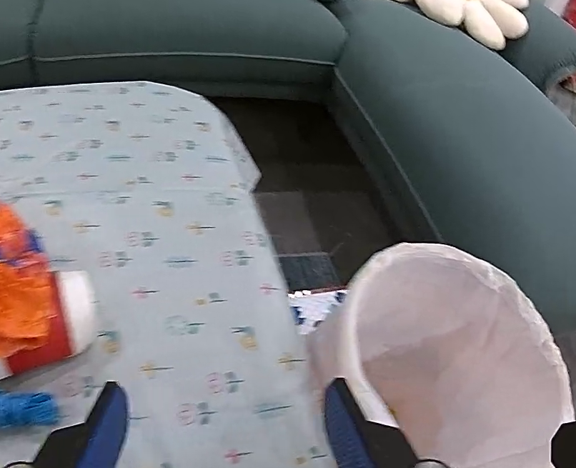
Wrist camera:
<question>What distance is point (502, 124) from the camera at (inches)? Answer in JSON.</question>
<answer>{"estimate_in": 32.4}</answer>
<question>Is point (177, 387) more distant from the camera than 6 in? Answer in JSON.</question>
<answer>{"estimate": true}</answer>
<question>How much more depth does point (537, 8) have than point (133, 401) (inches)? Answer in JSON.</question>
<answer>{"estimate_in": 40.7}</answer>
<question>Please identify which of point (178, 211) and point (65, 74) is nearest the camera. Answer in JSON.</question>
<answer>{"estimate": "point (178, 211)"}</answer>
